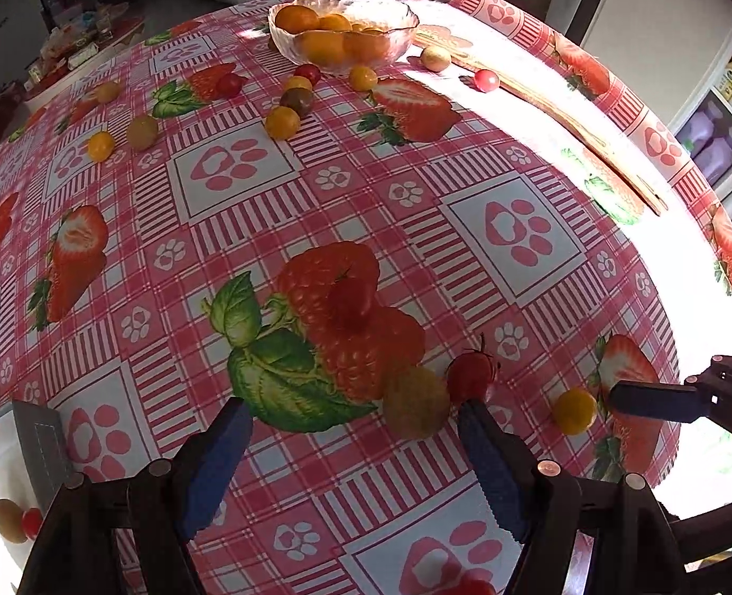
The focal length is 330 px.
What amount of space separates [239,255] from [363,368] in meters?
0.08

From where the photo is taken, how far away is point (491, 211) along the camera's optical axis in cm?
17.3

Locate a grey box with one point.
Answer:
(42, 442)

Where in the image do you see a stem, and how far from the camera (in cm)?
[483,346], 14.2 cm

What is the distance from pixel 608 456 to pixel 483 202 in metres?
0.16

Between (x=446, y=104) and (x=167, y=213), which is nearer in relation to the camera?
(x=167, y=213)

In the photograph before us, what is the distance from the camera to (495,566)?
0.10 meters

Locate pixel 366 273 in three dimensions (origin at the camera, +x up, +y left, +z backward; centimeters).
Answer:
(1.1, 0.0, -15.2)

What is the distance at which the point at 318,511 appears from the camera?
110 millimetres

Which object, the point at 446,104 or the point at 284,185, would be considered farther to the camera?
the point at 446,104

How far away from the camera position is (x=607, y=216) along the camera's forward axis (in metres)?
0.18

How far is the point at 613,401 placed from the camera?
0.13 metres

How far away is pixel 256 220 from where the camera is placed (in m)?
0.16

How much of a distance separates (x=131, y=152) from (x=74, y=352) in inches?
6.03

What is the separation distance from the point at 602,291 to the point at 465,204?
10.0 cm

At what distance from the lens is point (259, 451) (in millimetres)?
118

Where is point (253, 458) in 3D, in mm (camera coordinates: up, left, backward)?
(-66, 46, -116)

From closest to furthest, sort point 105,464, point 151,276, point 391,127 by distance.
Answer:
point 105,464 → point 151,276 → point 391,127

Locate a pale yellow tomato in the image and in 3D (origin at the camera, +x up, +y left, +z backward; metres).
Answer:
(416,402), at (-0.037, -0.018, -0.112)

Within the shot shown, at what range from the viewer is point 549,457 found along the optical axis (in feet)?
0.40
